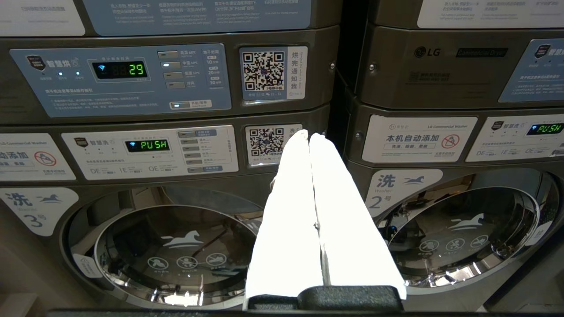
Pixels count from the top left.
Would you say the surface at (x=187, y=123) sits under 0.6 m away from the camera?
yes
Can you measure the surface at (x=212, y=239) to the surface at (x=246, y=100) in metres?
The actual distance between the surface at (x=212, y=239) and the surface at (x=246, y=100) is close to 0.402 m.
If I drew a straight line from the surface at (x=517, y=24) to the surface at (x=371, y=31), how long would it be in metres?
The vector from the surface at (x=517, y=24) to the surface at (x=371, y=31) has a length of 0.203 m.
From the surface at (x=536, y=50), how far is the surface at (x=187, y=123) in metres?
The direct distance between the surface at (x=536, y=50) and the surface at (x=187, y=123) works out to 0.553 m.
I want to know how far the surface at (x=246, y=100) is from the camera. Answer in metres.
The surface at (x=246, y=100) appears at a camera distance of 0.465 m.
Need to know if the surface at (x=212, y=239) is further from the camera than the surface at (x=517, y=24).
yes
